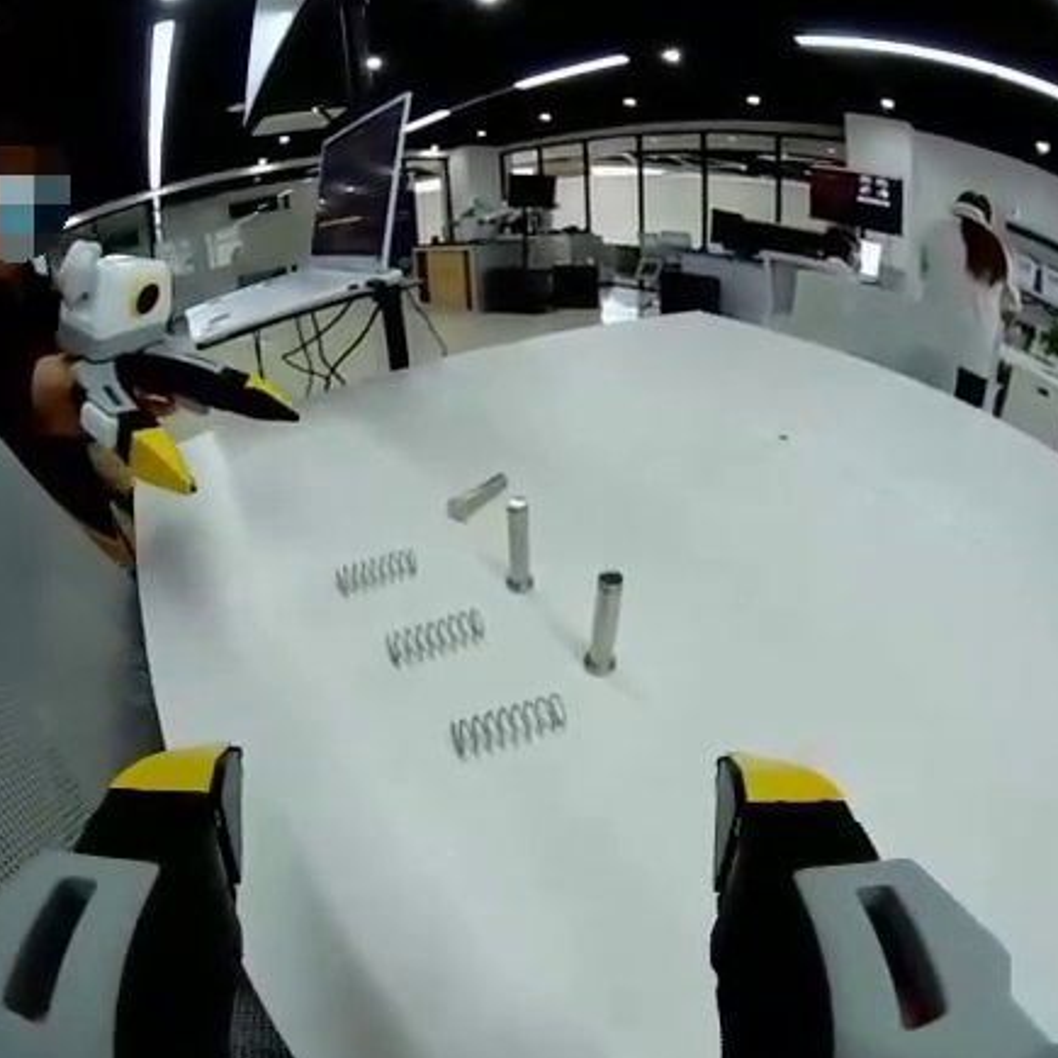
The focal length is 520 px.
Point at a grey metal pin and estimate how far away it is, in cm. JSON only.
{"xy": [606, 609], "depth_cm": 22.6}
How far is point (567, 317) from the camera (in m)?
4.447
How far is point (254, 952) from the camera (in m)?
0.137
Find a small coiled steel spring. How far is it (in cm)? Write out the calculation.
Position in the image: (363, 575)
Endpoints: (336, 583), (413, 561)
Size in pixels = √((413 - 336)² + (583 - 561)²) = 80 px
Physical size ≈ 5.3 cm
Distance = focal length × physical size / size in pixels = 520 × 5.3 / 80 = 34.5 cm
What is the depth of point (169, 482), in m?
0.239
